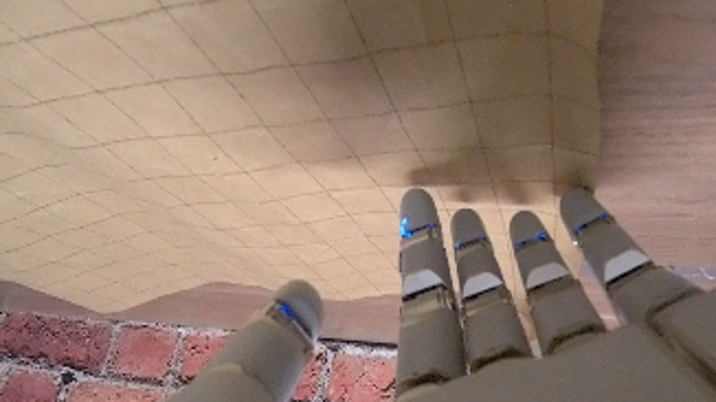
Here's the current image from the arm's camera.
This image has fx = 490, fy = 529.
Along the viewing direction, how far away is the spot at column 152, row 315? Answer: Approx. 595 millimeters
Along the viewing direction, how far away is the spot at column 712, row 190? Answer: Approx. 167 millimeters
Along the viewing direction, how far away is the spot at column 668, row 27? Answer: Approx. 116 millimeters
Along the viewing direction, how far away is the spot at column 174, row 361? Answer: Approx. 623 millimeters
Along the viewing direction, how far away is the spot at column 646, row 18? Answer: Approx. 115 millimeters
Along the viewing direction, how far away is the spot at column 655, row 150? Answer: Approx. 156 millimeters
